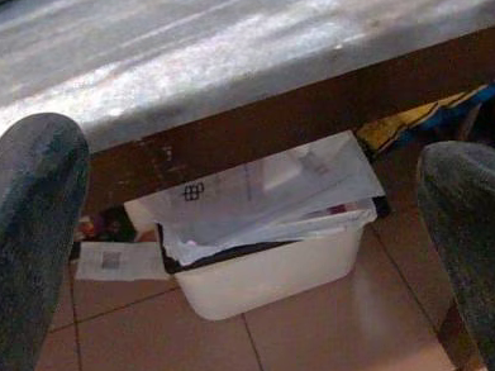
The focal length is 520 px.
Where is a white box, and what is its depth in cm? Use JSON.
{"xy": [222, 290], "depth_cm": 78.5}
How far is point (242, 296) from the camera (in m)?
0.819
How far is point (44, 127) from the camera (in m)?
0.090
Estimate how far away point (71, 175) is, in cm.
9.0
